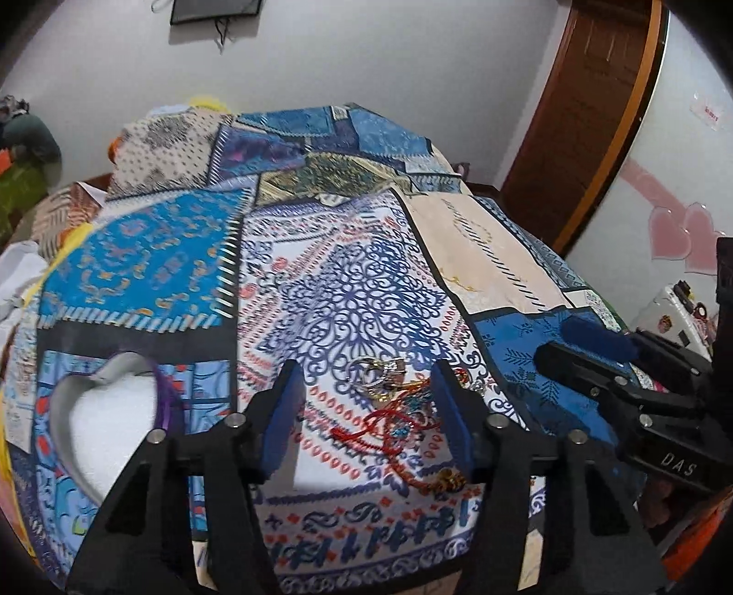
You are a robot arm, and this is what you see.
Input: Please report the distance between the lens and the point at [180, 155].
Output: The point at [180, 155] sits about 385mm away.
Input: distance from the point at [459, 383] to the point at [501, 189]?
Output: About 2340mm.
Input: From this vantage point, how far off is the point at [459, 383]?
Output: Its depth is about 97mm.
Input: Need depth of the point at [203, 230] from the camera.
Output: Close to 246mm.
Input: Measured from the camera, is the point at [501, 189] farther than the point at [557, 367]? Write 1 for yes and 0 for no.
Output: 1
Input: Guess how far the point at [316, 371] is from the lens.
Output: The camera is 141mm from the point at [316, 371].
